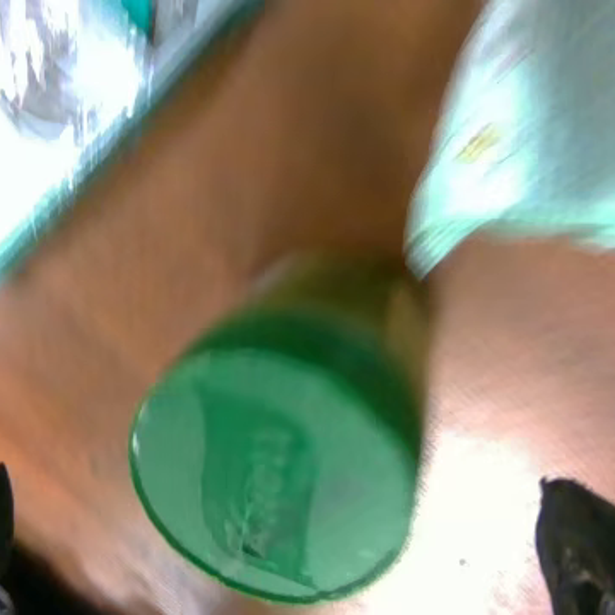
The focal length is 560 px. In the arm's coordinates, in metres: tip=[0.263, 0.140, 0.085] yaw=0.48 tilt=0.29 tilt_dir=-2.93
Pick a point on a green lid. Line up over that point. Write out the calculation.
Green lid: pixel (277, 450)
Where the gripper would land: (288, 442)
Offset right in the picture ≈ -0.002 m
Offset up in the picture ≈ -0.002 m
Picture right, in the arm's axes = (cos(yaw), sin(yaw)) = (cos(0.48), sin(0.48)) = (0.887, 0.462)
Picture up, in the arm's axes = (-sin(yaw), cos(yaw)) = (-0.462, 0.887)
Move = offset right × picture right + offset up × picture up = -0.002 × (0.887, 0.462) + (-0.002) × (-0.462, 0.887) = (-0.001, -0.003) m
Target = tip + move = (0.263, 0.140) + (-0.001, -0.003) = (0.262, 0.137) m
Length of the move = √((-0.001)² + (-0.003)²) = 0.003 m
Lined up already (within 0.02 m)? 0.003 < 0.02, so yes
